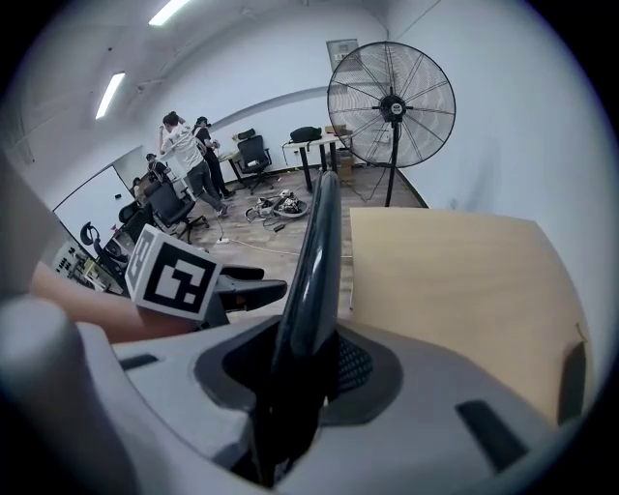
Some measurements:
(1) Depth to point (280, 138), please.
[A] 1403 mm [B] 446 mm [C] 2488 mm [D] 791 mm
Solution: [C]
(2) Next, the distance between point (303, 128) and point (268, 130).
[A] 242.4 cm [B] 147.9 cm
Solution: [B]
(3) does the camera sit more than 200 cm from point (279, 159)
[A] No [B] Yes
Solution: [B]
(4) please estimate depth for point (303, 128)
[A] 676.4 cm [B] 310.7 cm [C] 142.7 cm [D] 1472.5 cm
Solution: [C]
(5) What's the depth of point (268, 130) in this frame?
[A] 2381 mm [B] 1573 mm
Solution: [A]
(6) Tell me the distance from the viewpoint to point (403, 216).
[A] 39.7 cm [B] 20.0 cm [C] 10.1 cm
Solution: [A]
